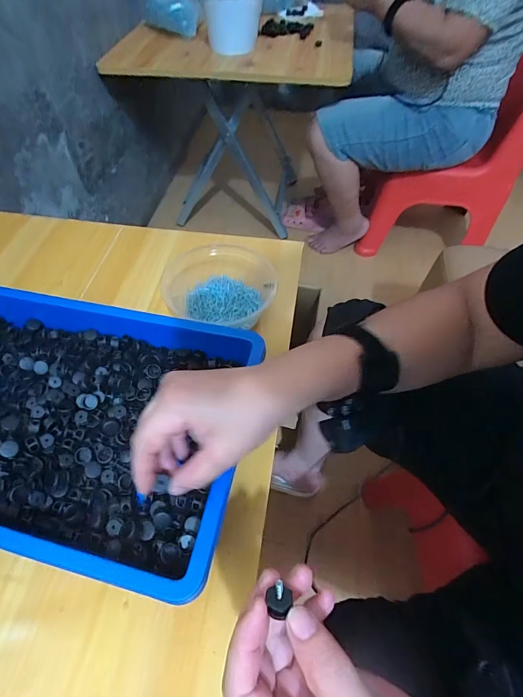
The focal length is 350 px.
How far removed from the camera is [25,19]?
71.2 cm

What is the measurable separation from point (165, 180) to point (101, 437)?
1.309m

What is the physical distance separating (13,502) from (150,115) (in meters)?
1.250

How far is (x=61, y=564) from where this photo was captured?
0.227 meters

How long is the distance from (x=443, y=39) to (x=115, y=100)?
0.859 m

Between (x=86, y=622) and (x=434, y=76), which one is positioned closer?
(x=86, y=622)

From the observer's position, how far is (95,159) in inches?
39.41

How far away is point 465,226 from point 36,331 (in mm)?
1437

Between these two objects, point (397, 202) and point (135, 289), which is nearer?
point (135, 289)

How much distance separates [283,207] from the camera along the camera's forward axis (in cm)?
140.9

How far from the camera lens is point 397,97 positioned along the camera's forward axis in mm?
1062

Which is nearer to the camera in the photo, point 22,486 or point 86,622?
point 86,622

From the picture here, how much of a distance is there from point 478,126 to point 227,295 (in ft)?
3.268

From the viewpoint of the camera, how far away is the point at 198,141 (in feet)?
4.348

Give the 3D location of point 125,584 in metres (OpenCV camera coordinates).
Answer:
(-0.097, 0.168, 0.222)

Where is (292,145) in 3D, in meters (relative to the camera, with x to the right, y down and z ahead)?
(0.107, -0.809, 1.528)

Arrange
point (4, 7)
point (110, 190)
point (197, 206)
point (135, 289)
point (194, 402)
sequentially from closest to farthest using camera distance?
point (194, 402) < point (135, 289) < point (4, 7) < point (110, 190) < point (197, 206)

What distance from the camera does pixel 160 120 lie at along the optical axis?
118.4cm

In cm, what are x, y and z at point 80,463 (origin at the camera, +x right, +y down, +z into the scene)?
(-17.8, 11.4, 31.5)

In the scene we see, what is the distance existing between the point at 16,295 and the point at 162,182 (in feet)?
3.764

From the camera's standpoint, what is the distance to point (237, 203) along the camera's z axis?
1537 mm

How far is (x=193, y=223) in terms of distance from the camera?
4.862ft

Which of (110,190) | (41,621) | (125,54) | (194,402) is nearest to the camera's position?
(194,402)
